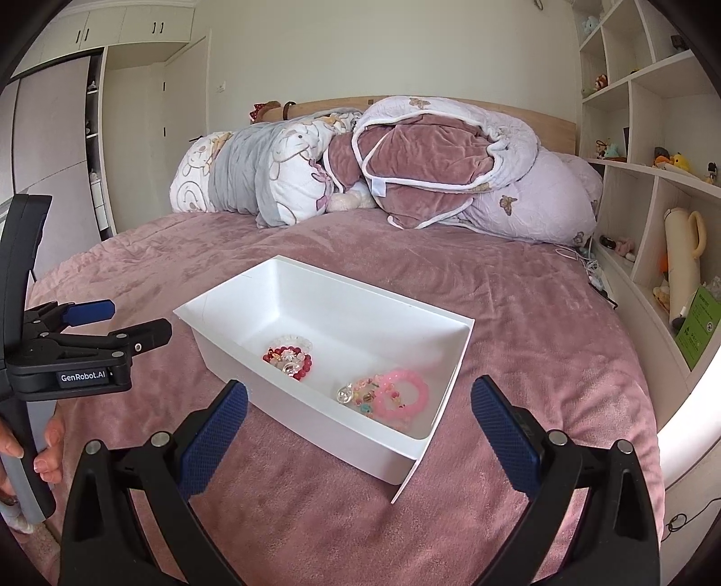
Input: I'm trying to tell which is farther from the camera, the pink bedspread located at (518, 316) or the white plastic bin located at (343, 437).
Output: the pink bedspread
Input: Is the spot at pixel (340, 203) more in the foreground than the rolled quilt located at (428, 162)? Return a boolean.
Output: false
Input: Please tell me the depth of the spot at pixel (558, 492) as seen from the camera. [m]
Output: approximately 0.042 metres
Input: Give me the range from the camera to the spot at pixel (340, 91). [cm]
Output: approximately 122.8 centimetres
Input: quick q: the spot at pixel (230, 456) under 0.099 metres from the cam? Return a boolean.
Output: false
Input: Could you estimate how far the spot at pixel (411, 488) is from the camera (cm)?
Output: approximately 21.0 centimetres
